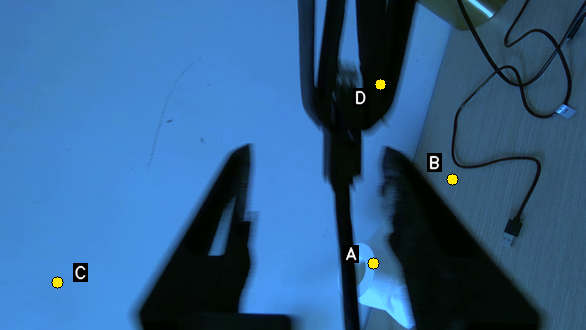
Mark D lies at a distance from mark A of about thirty-four centimetres.
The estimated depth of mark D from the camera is eleven centimetres.
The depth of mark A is forty-one centimetres.
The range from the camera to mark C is thirty-eight centimetres.
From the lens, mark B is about forty-six centimetres away.
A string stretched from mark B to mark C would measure fifty-two centimetres.
